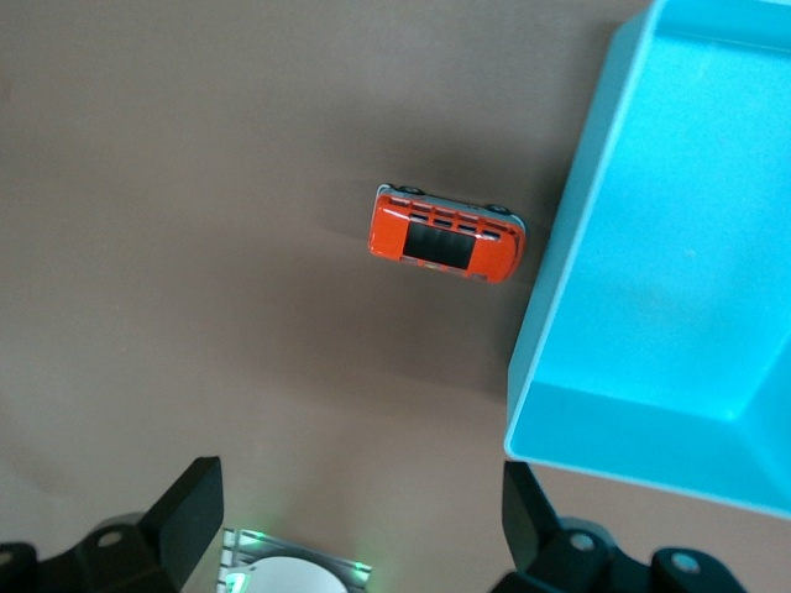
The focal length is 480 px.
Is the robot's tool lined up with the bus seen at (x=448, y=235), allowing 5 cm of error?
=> no
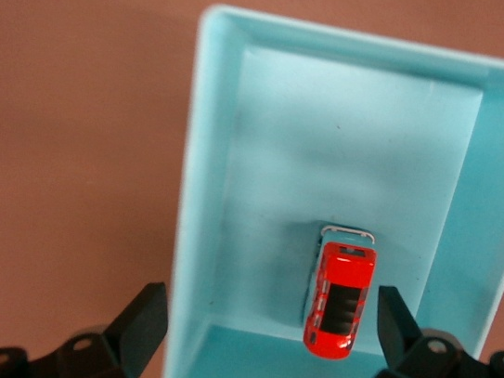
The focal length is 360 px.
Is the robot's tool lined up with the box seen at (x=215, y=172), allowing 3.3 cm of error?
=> no
